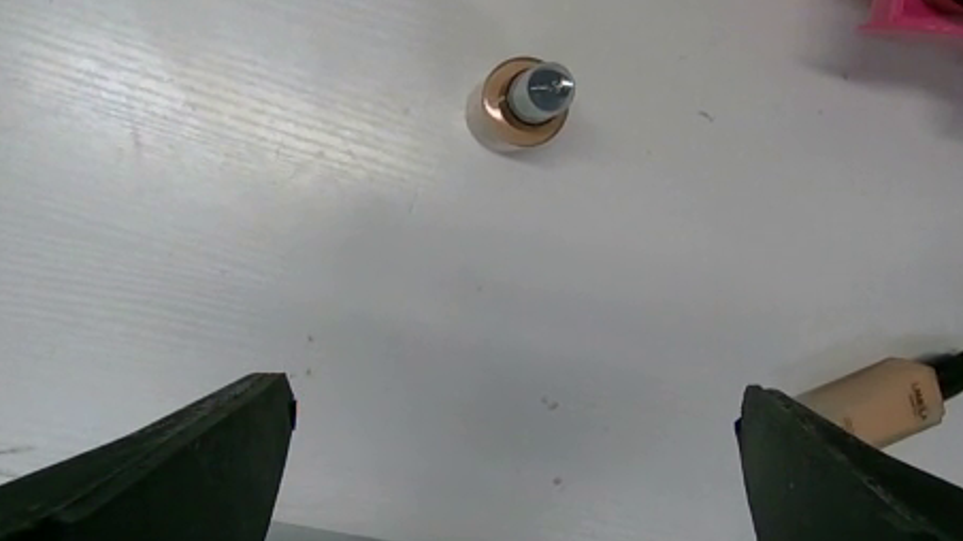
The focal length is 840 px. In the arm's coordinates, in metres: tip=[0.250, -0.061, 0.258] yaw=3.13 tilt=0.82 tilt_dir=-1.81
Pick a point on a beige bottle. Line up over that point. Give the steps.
Beige bottle: at (887, 403)
Where the gripper would land: (407, 293)
Offset right in the image: about 0.236 m
Offset up in the image: about -0.055 m
Image right, in the arm's axes = (cos(yaw), sin(yaw)) = (cos(3.13), sin(3.13)) = (-1.000, 0.012)
Image up, in the arm's axes = (-sin(yaw), cos(yaw)) = (-0.012, -1.000)
Move = offset right * image right + offset up * image up = 0.236 * (-1.000, 0.012) + (-0.055) * (-0.012, -1.000) = (-0.235, 0.058) m
Target = tip + move = (0.250, -0.061) + (-0.235, 0.058) = (0.015, -0.003) m
Length of the move = sqrt((-0.235)^2 + 0.058^2) = 0.242 m
Already lined up (within 0.02 m)? 0.242 >= 0.02, so no
